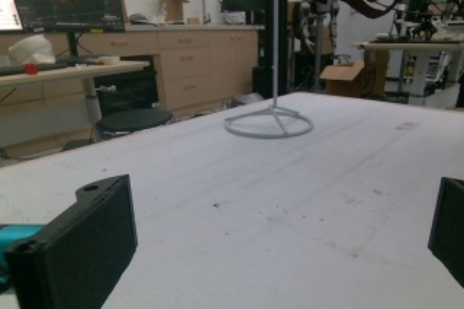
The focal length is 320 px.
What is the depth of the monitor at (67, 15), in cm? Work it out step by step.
True span ≈ 51.6 cm
Edges: (21, 15), (122, 15)
Span in pixels = 122 − 21 = 101 px
Depth = focal length × true span ÷ span in pixels = 320 × 51.6 ÷ 101 = 163.5 cm
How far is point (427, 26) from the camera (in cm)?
197.3
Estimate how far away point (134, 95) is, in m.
2.66
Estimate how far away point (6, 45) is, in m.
1.54
